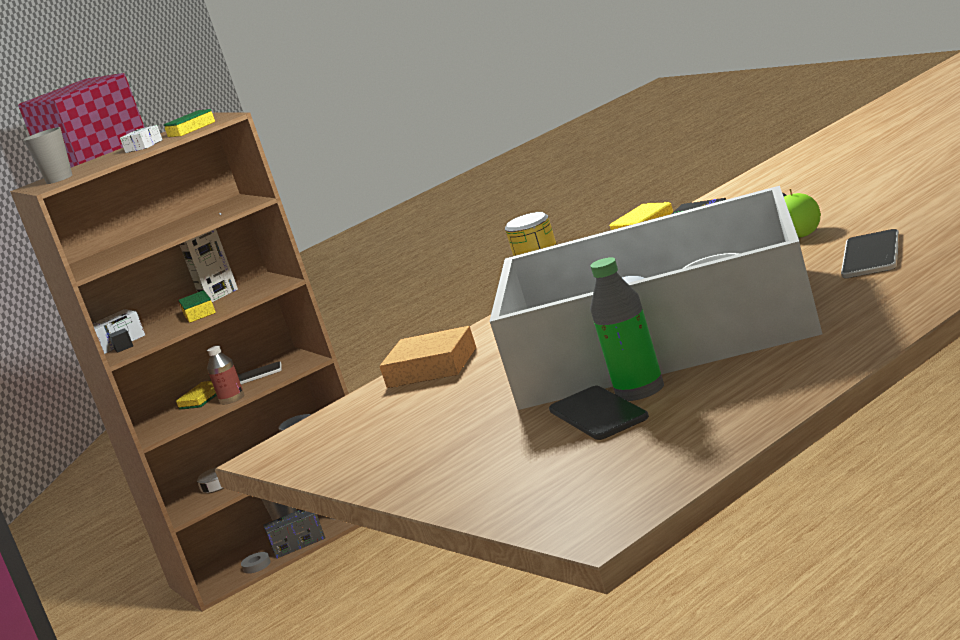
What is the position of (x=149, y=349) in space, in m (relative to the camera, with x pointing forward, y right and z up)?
(3.735, -0.771, -0.069)

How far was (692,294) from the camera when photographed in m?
1.905

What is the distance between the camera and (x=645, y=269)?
7.086 feet

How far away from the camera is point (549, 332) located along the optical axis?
76.26 inches

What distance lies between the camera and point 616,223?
2.493 meters

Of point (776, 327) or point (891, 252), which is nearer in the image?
point (776, 327)

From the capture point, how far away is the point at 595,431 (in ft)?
5.953

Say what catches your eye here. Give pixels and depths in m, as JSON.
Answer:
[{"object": "phone", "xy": [598, 412], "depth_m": 1.865}]

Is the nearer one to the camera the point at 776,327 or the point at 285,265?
the point at 776,327

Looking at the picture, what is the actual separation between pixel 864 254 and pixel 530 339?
486 millimetres

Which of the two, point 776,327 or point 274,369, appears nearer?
point 776,327

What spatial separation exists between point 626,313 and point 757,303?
0.167 metres

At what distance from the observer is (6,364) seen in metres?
5.048

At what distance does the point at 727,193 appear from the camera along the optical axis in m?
2.611

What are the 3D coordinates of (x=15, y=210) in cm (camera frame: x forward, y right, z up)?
(527.0, -153.0, 36.1)

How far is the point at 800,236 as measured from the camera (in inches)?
89.16

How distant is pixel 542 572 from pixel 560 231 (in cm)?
461.7

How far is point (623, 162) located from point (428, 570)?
3.526 metres
